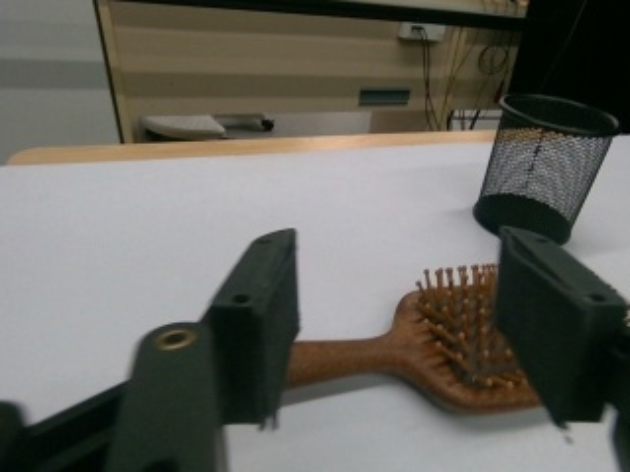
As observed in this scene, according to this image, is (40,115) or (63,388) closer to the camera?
(63,388)

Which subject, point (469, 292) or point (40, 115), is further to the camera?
point (40, 115)

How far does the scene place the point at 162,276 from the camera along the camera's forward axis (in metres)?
0.271

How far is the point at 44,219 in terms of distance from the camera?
1.038 ft

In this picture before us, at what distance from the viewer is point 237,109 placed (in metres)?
1.476

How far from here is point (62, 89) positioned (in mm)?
1230

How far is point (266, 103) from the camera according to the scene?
149.8cm

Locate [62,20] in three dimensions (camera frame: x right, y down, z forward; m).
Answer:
(-0.648, -0.556, 1.159)

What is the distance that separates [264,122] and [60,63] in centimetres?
104.9

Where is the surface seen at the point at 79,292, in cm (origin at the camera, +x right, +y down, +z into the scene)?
(-13.3, 3.2, 25.5)

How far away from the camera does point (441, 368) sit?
199 mm

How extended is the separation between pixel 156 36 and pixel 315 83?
518 mm

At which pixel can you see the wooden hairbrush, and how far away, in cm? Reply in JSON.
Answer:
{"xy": [430, 341], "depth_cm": 21.0}

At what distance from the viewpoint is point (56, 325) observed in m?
0.233

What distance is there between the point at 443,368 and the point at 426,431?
0.097 feet

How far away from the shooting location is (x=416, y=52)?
4.991 feet

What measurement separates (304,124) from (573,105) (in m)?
1.789

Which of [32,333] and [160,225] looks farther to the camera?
[160,225]
